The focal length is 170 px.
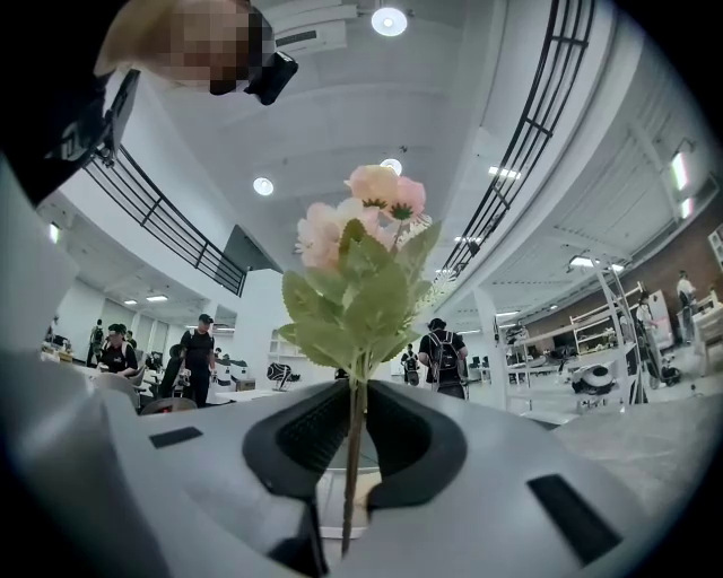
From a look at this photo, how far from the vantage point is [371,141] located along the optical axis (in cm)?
303.0

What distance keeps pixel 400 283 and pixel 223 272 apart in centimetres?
507.1

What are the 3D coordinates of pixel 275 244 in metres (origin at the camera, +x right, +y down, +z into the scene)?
(-3.137, -1.819, 5.657)

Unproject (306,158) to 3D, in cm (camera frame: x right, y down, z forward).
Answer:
(-128.7, -317.2, 326.2)

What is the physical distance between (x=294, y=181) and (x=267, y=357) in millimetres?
4285

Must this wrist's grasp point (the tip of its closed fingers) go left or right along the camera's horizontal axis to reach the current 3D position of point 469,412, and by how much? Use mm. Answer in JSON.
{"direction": "right", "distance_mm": 53}

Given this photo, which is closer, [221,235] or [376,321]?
[376,321]

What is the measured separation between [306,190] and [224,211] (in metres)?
2.415

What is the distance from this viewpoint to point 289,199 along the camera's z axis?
4187mm

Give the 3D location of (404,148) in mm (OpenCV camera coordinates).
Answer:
(963, -3291, 3095)

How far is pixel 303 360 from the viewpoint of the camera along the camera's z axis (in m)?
3.229

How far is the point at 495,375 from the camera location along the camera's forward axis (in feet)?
7.153

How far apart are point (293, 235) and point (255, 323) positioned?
3.324m

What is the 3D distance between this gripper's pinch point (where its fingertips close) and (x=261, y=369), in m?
4.042

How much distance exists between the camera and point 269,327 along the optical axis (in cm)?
355.1

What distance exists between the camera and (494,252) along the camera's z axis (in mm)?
2230

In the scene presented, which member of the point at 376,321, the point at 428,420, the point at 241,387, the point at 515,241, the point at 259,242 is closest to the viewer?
the point at 428,420

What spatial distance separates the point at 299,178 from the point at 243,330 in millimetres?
4007

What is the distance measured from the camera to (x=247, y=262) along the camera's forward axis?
15.368ft

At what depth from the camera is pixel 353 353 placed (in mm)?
98

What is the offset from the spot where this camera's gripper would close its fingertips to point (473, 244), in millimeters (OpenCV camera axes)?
(2262, -1070, 2917)

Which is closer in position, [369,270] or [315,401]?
[315,401]

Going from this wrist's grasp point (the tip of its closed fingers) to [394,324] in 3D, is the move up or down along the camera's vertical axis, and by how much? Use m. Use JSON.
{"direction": "up", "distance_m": 0.036}

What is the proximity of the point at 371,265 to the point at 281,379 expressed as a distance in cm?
345.3

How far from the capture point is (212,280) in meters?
3.289

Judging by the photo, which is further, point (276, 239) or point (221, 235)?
point (276, 239)

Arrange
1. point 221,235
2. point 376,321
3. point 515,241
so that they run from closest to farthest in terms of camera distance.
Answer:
point 376,321 → point 515,241 → point 221,235
